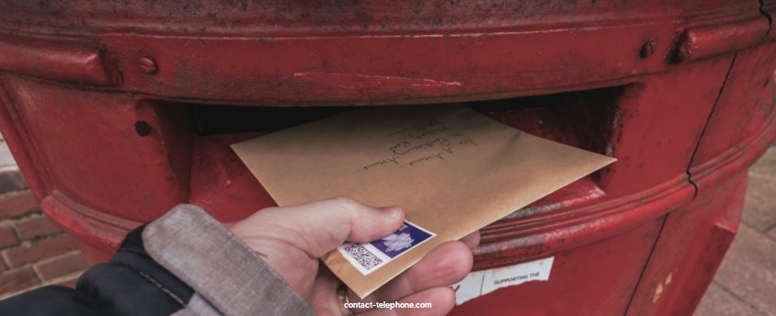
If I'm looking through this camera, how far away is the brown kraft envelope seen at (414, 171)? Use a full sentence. The camera's distance to the brown kraft envelope seen at (414, 171) comes out to 281 mm.
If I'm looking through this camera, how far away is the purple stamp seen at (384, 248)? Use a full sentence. The camera's distance to the purple stamp seen at (384, 248) comes out to 243 mm.
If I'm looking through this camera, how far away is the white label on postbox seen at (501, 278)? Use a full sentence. The camera's distance to the white label on postbox seen at (501, 278) comes out to 295 mm.
